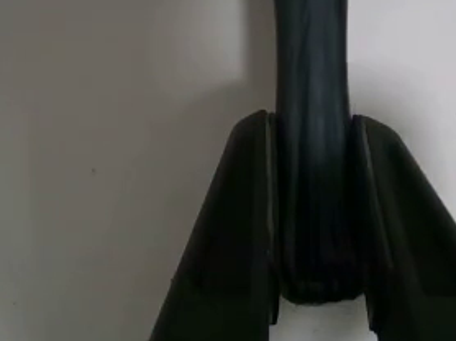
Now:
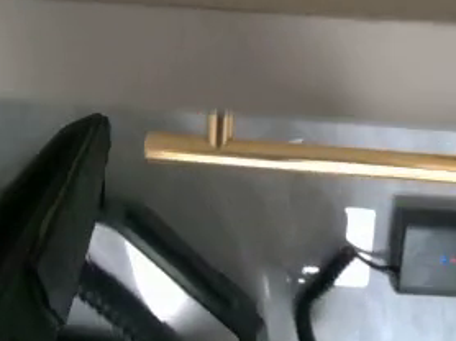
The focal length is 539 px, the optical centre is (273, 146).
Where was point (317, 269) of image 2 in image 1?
out of view
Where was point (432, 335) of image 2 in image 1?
out of view
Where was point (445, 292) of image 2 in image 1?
out of view
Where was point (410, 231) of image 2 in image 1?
out of view
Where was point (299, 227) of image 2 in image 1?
out of view
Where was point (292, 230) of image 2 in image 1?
out of view
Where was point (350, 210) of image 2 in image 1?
out of view
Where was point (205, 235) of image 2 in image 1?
out of view
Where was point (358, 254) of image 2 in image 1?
out of view
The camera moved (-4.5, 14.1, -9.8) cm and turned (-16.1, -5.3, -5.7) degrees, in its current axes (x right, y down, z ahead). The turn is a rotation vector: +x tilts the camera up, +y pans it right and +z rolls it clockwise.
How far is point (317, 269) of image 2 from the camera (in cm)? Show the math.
Same point in image 1: out of view, so can't triangulate
Depth ≈ 70.0 cm
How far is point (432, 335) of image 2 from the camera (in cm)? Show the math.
Same point in image 1: out of view, so can't triangulate
Depth ≈ 70.9 cm
